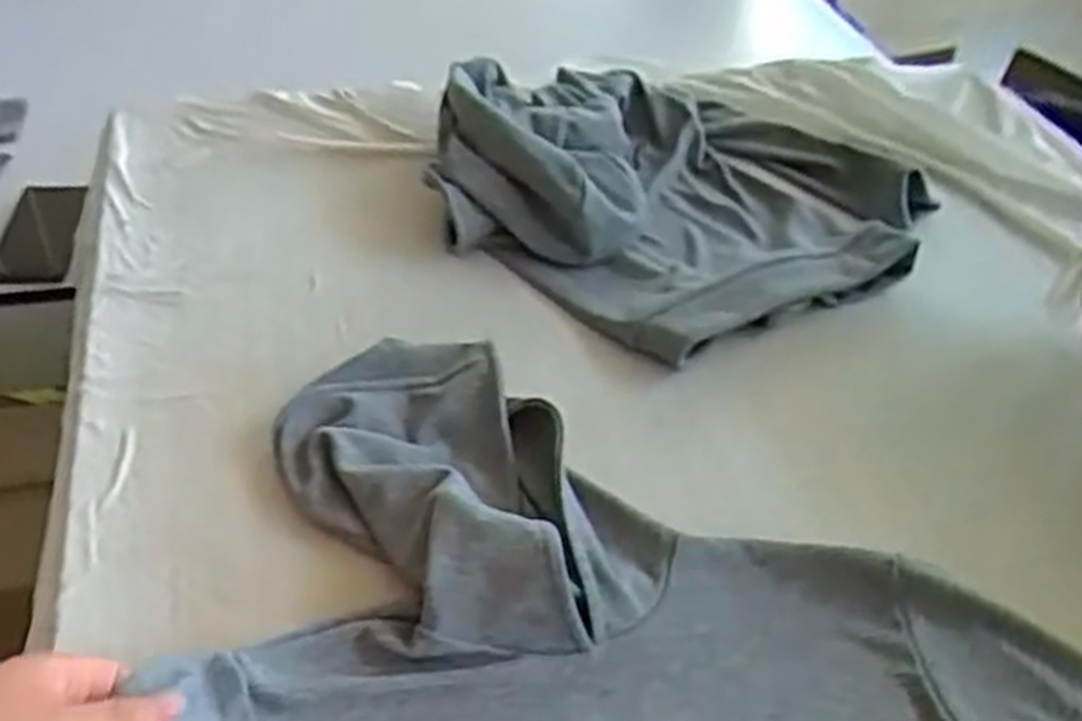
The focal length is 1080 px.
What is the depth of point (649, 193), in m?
0.902
